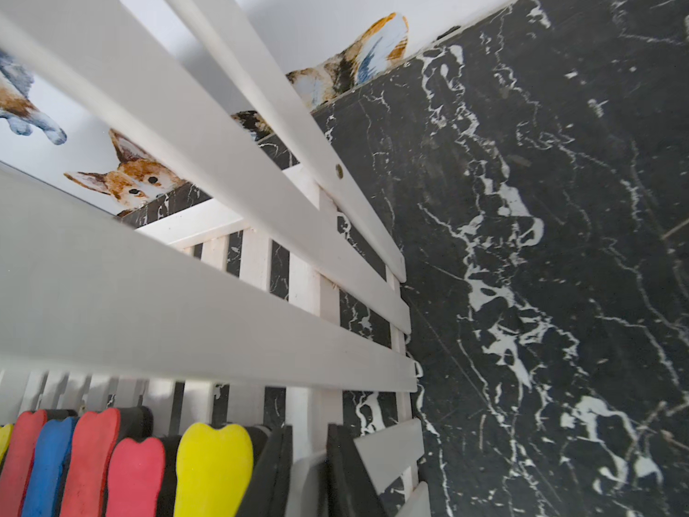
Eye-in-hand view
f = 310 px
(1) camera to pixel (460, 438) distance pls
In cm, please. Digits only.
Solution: 21.6
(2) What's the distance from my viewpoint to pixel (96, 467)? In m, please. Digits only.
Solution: 0.140
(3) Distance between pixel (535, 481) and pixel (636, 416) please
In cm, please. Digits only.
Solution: 6.4
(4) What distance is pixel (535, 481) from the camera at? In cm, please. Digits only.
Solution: 19.5
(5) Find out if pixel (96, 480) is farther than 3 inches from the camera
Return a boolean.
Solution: True
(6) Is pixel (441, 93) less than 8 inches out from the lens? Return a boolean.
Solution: False
